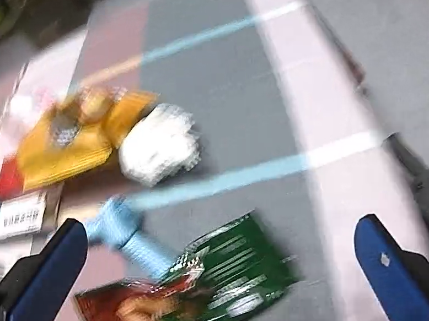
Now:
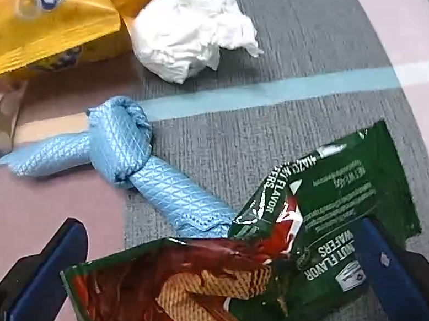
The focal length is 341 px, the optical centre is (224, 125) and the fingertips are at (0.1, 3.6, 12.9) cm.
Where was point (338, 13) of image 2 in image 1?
[271, 112]
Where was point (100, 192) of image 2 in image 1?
[110, 256]
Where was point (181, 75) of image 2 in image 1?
[152, 180]
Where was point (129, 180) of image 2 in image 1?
[122, 249]
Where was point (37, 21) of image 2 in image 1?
[58, 154]
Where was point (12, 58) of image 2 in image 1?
[48, 175]
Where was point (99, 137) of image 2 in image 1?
[104, 224]
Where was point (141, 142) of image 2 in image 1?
[128, 225]
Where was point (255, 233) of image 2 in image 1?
[173, 279]
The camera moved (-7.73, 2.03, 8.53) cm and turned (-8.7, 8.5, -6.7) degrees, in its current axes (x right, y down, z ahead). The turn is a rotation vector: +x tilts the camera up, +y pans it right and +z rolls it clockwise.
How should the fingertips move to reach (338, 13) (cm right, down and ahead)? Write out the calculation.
Match in image 1: (271, 112)
Lens distortion: too large to triangulate
Depth ≈ 20.7 cm
Right of the camera ≈ 7.5 cm
Down from the camera ≈ -7.4 cm
Offset = (right, down, depth) - fingertips = (7.5, -7.4, 20.7) - (0.1, 3.6, 12.9) = (7.4, -11.0, 7.8) cm
Between the fingers? no
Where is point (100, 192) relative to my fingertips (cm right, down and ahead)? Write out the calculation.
Match in image 1: (110, 256)
Lens distortion: too large to triangulate
Depth ≈ 16.5 cm
Right of the camera ≈ -6.4 cm
Down from the camera ≈ 3.5 cm
Offset = (right, down, depth) - fingertips = (-6.4, 3.5, 16.5) - (0.1, 3.6, 12.9) = (-6.5, -0.1, 3.6) cm
Between the fingers? no
